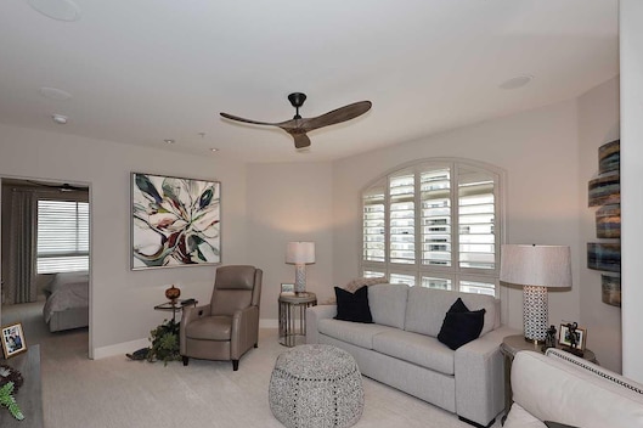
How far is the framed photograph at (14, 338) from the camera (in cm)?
248.6
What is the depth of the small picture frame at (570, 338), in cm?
254.5
